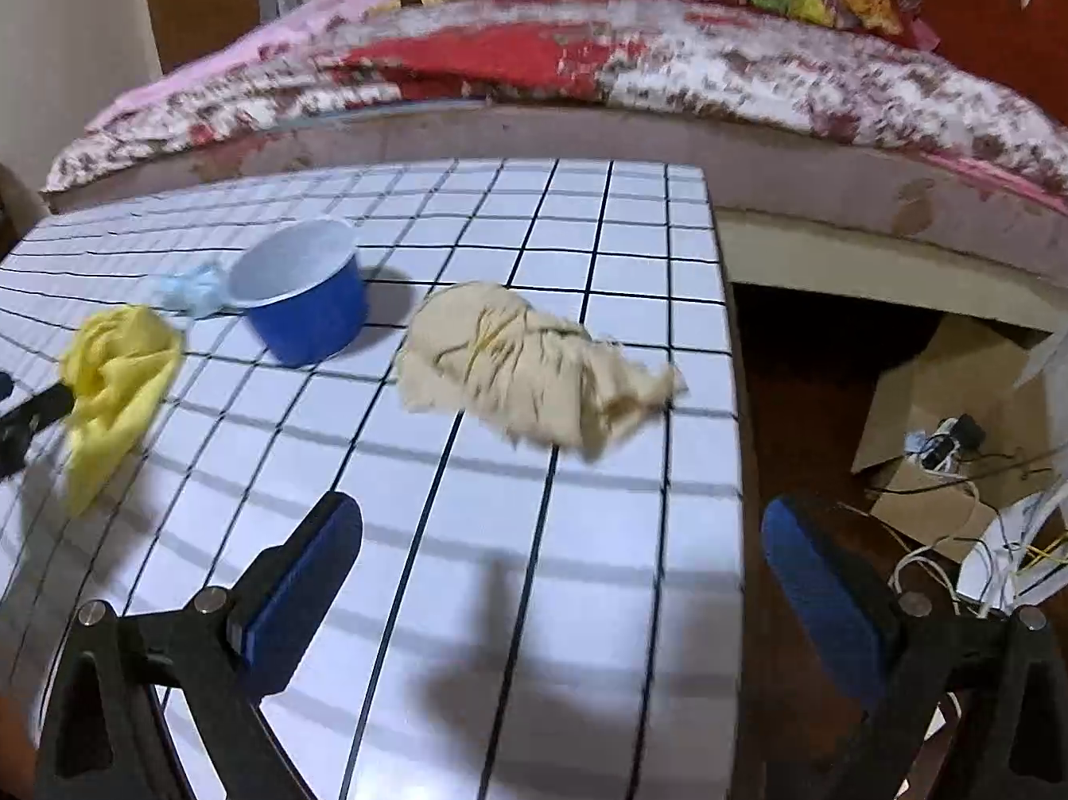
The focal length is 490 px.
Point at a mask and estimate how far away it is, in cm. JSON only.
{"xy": [194, 289], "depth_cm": 26.5}
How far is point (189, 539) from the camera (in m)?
0.168
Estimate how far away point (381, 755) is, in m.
0.115
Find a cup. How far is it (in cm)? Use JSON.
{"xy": [305, 301], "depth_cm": 21.5}
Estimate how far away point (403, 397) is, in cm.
22.6
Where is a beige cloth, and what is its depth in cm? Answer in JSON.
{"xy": [532, 365], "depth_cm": 18.8}
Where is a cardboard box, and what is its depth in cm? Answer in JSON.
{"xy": [945, 412], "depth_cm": 65.0}
